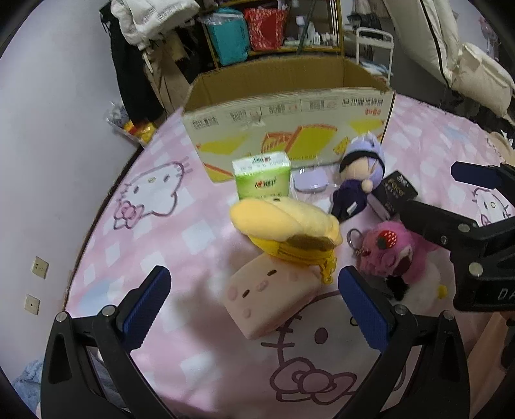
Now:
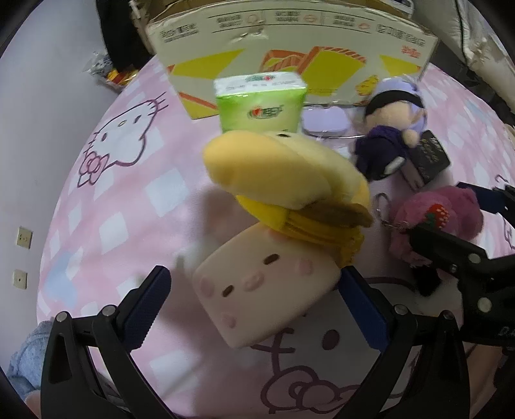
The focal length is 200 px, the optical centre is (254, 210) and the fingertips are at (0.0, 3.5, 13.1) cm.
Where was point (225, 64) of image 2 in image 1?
[237, 145]
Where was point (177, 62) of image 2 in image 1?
[203, 142]
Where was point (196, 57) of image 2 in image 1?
[217, 140]
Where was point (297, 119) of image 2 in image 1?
[287, 185]
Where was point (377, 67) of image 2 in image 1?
[347, 131]
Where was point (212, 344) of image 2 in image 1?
[232, 344]
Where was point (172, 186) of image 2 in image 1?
[202, 232]
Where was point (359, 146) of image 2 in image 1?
[334, 197]
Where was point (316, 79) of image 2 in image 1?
[302, 149]
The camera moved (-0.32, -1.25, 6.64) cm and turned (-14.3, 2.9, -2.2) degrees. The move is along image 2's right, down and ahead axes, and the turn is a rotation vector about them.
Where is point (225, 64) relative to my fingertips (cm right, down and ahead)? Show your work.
Match in image 1: (237, 145)
Lens distortion: too large to triangulate
Estimated depth ≈ 12.2 cm
Right of the camera ≈ -2.2 cm
Down from the camera ≈ -11.1 cm
Offset = (right, down, depth) − fingertips = (-2.2, -11.1, 12.2) − (0.0, 3.5, 13.1) = (-2.2, -14.6, -0.9) cm
Between the fingers? no
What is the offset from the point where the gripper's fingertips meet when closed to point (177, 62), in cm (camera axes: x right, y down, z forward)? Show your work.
Match in image 1: (203, 142)
Lens distortion: too large to triangulate
Estimated depth ≈ 11.2 cm
Right of the camera ≈ -5.9 cm
Down from the camera ≈ -11.2 cm
Offset = (right, down, depth) − fingertips = (-5.9, -11.2, 11.2) − (0.0, 3.5, 13.1) = (-5.9, -14.7, -1.9) cm
Between the fingers? no
